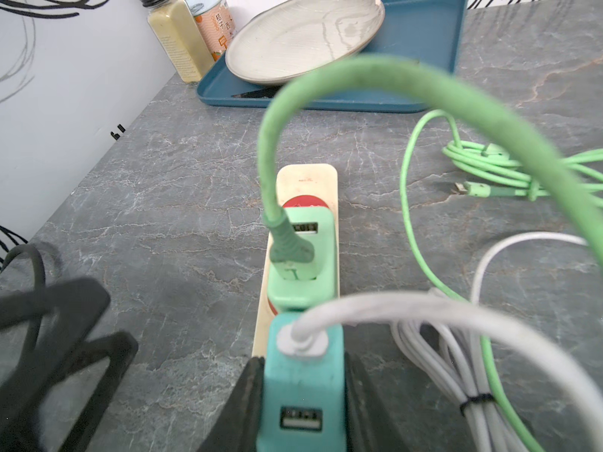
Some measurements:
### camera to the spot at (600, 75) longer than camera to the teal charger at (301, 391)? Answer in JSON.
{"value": true}

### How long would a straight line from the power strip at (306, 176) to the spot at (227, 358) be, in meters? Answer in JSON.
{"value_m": 0.127}

